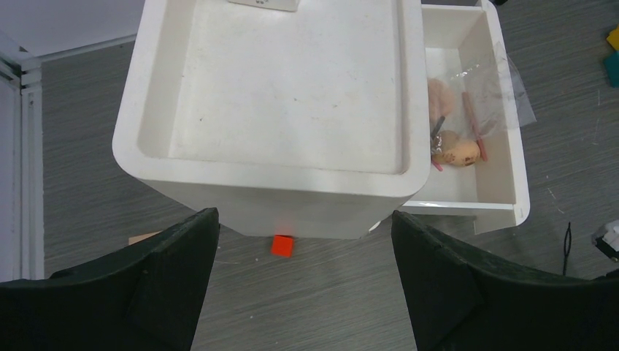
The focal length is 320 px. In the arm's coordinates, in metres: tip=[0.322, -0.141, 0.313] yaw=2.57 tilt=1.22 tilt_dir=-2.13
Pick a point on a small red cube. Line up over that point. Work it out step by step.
Small red cube: pixel (282, 241)
Going straight down, the gripper lands at: (311, 264)
Offset right in the picture ≈ -0.038 m
Offset up in the picture ≈ 0.027 m
Picture right, in the arm's axes = (cos(yaw), sin(yaw)) = (cos(2.57), sin(2.57)) = (-0.841, 0.541)
Picture up, in the arm's axes = (-sin(yaw), cos(yaw)) = (-0.541, -0.841)
Move = offset right × picture right + offset up × picture up = -0.038 × (-0.841, 0.541) + 0.027 × (-0.541, -0.841) = (0.017, -0.043) m
Goal = tip + move = (0.322, -0.141) + (0.017, -0.043) = (0.339, -0.184) m
Length of the move = √(0.017² + (-0.043)²) = 0.046 m
Lined up already (within 0.02 m)? 0.046 ≥ 0.02, so no
